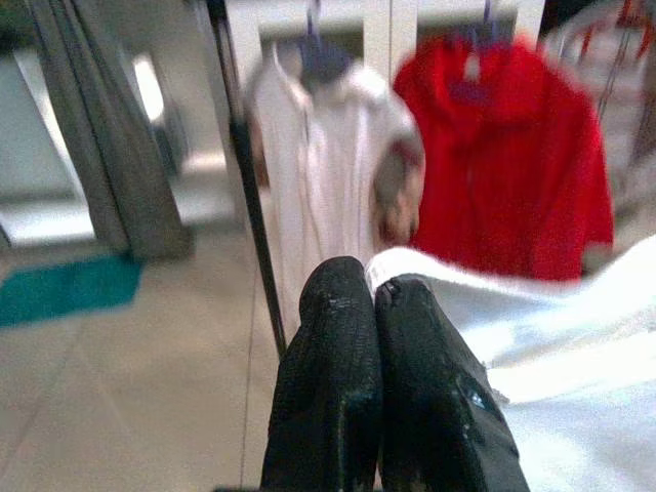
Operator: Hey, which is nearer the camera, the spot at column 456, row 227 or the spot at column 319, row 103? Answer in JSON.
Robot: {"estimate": "spot at column 319, row 103"}
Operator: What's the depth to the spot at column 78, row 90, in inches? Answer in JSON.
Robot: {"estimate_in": 42.0}
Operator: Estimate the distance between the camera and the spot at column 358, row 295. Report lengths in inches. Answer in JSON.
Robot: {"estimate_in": 3.0}
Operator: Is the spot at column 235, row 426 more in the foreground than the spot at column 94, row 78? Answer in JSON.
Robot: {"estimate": true}
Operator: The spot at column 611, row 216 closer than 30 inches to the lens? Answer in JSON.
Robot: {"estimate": true}
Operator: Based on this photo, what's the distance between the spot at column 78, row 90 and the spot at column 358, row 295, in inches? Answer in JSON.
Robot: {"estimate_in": 49.6}
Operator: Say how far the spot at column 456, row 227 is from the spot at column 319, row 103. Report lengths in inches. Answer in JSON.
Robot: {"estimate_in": 11.3}
